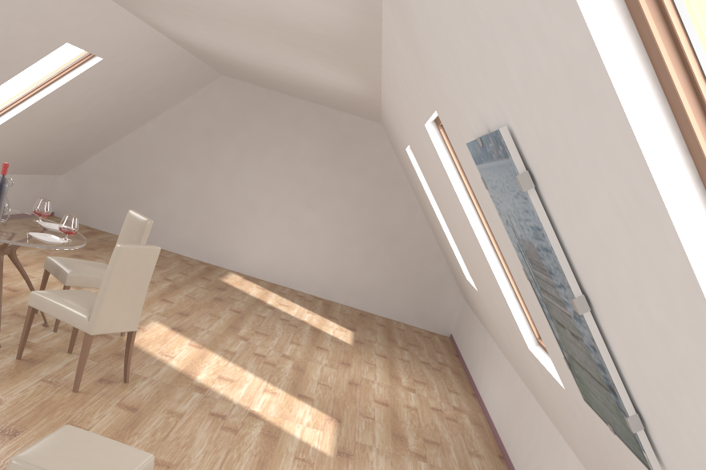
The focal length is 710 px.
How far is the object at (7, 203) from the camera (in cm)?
509.7
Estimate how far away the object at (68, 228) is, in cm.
514.5
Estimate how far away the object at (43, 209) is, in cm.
549.8
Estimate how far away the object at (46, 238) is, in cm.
497.0
